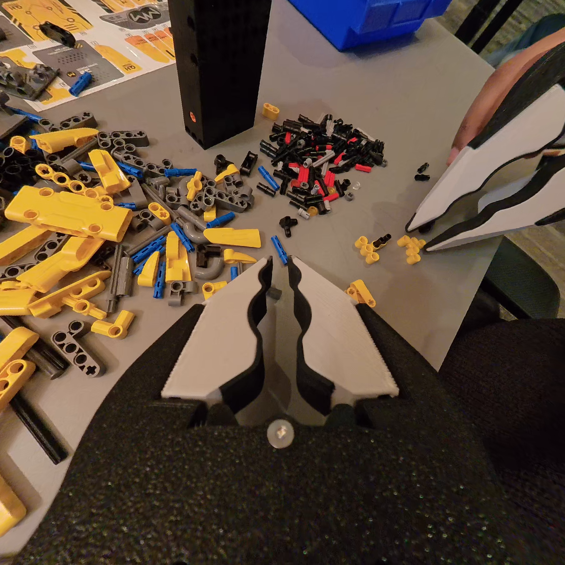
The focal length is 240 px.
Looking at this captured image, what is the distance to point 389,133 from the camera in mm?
265

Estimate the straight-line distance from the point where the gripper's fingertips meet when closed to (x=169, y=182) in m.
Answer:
0.105

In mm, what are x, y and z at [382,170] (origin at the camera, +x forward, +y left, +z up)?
(241, -102, 114)

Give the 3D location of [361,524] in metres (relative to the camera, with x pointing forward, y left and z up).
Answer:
(0.040, -0.013, -0.041)

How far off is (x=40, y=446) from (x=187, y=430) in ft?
0.380

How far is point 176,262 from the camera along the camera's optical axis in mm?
156

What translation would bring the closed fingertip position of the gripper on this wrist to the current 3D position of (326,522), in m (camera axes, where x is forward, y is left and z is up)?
(-0.112, -0.007, -0.055)

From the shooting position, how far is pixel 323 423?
0.483 feet

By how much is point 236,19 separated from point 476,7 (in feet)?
5.454

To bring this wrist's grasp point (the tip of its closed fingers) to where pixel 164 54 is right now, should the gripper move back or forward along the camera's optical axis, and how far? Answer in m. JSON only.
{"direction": "forward", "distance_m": 0.068}

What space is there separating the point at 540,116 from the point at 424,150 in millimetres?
150

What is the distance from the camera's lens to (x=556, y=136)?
13.4 centimetres

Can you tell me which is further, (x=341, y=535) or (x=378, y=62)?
(x=378, y=62)

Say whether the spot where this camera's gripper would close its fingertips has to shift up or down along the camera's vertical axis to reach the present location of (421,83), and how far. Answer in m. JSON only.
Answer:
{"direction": "up", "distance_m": 0.253}

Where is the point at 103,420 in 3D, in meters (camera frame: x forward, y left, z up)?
(0.058, 0.044, -0.034)

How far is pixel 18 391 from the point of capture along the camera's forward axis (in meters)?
0.117

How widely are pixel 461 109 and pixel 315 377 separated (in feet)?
1.416

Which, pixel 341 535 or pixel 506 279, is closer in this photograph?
pixel 341 535

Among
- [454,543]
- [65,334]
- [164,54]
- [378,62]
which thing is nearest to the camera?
[454,543]

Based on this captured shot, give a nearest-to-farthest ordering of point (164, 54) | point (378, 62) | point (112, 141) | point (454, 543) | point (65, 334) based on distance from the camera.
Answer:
point (454, 543)
point (65, 334)
point (112, 141)
point (164, 54)
point (378, 62)

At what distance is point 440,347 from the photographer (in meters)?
0.186

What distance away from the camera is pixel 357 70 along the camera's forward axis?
0.291m

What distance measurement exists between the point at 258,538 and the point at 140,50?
33.1 centimetres

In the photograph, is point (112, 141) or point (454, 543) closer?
point (454, 543)

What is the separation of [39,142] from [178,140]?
0.279 ft

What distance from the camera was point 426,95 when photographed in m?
0.311

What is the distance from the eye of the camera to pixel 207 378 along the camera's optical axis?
0.067 metres
